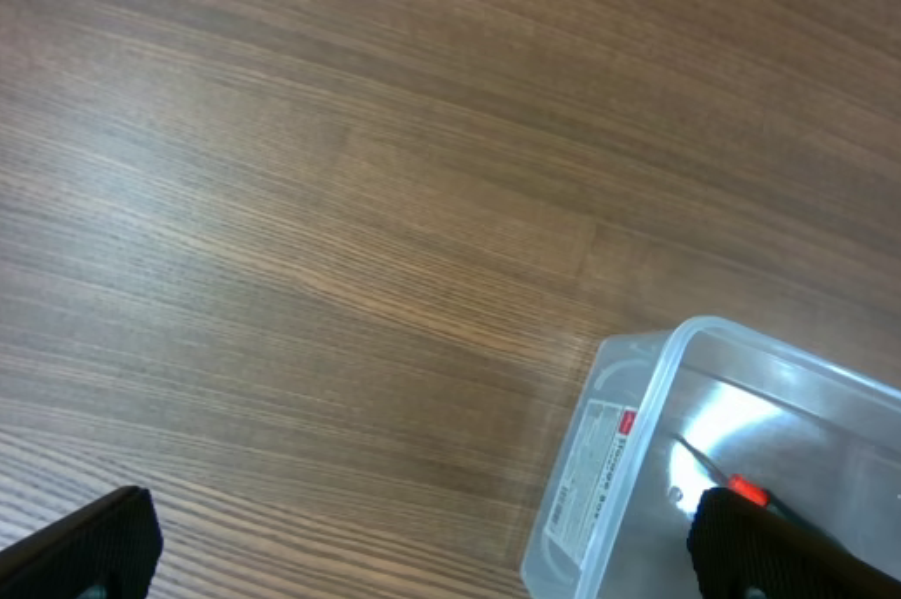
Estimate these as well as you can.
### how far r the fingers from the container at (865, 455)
417 mm

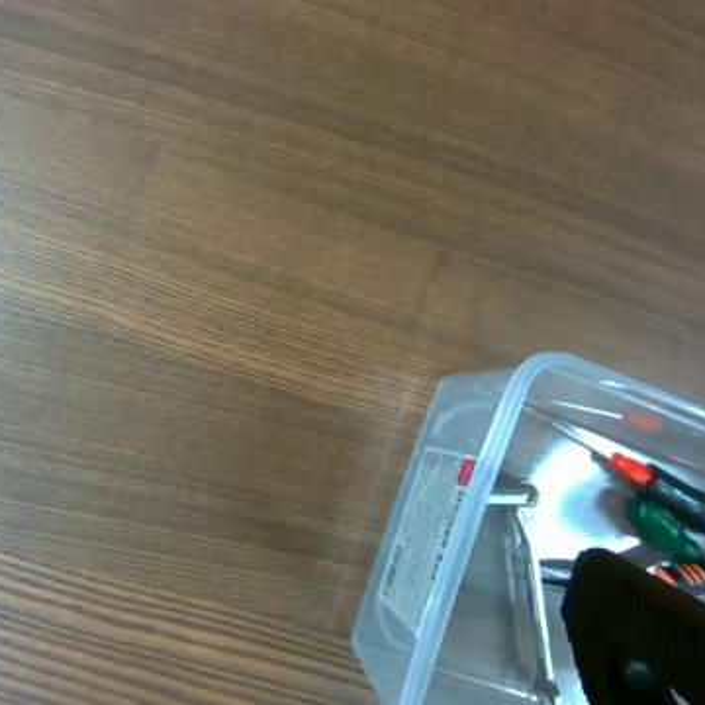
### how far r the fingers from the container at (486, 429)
188 mm

